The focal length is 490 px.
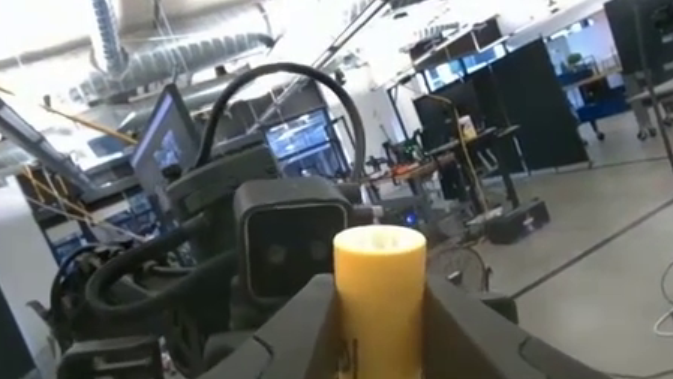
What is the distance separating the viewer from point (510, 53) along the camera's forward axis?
5.005 m

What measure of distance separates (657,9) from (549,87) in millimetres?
2446

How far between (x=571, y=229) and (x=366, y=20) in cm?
281.8

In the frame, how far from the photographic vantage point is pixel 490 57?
517.5 cm

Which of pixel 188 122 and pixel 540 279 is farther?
pixel 540 279

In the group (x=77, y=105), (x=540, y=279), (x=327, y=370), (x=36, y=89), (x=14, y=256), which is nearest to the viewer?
(x=327, y=370)

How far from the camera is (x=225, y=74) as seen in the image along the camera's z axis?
17.452 ft

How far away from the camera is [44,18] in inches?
142.69

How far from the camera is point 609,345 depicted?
228.2 cm

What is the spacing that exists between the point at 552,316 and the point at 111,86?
3976 millimetres

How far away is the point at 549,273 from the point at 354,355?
3593mm

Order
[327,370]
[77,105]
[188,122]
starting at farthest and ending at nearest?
[77,105]
[188,122]
[327,370]

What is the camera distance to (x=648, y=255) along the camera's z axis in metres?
2.997

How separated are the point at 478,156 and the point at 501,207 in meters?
0.562

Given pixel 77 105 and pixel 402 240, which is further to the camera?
pixel 77 105

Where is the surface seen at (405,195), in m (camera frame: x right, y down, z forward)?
(0.748, 0.069, 5.275)

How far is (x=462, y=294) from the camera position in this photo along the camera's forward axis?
9.3 cm

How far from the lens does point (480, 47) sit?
520.9cm

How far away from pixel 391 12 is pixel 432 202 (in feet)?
6.804

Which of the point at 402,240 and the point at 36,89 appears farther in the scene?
the point at 36,89

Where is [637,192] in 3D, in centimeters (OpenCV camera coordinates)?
(259.5, 2.8, 416.7)

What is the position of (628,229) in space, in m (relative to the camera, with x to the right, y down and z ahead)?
(2.121, 0.295, 3.498)

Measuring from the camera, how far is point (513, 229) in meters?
4.355
